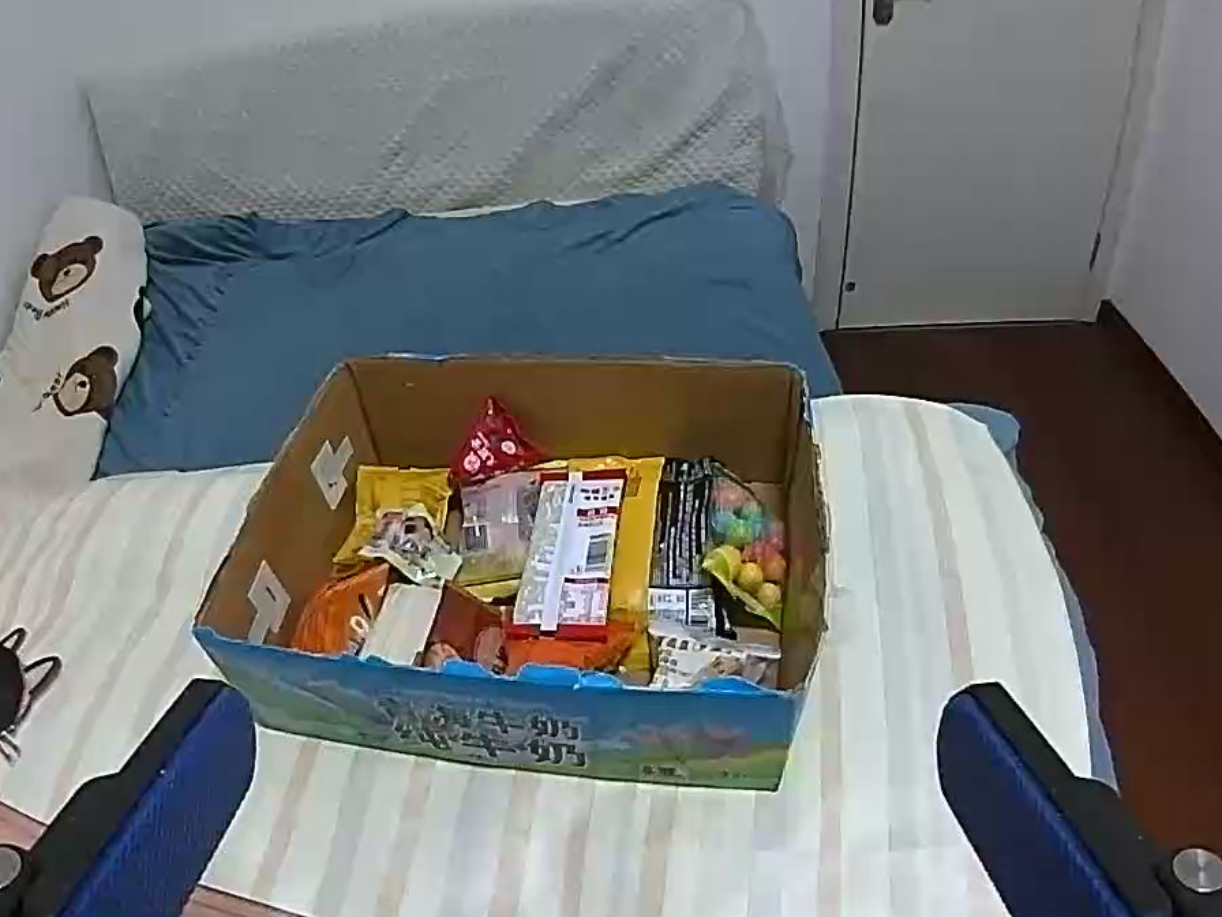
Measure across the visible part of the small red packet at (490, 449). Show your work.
Real size ≈ 6.7 cm
Edge pixels: (454, 480), (518, 426)
Size in pixels = sqrt((518 - 454)^2 + (480 - 426)^2) = 84 px
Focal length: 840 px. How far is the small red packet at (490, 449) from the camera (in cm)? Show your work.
Distance from the camera = focal length * real size / size in pixels = 840 * 6.7 / 84 = 67.0 cm
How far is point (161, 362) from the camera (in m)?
1.853
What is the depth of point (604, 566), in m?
0.582
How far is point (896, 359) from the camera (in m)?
2.142
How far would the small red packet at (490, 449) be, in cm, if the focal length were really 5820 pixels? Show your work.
Distance from the camera = focal length * real size / size in pixels = 5820 * 6.7 / 84 = 464.2 cm
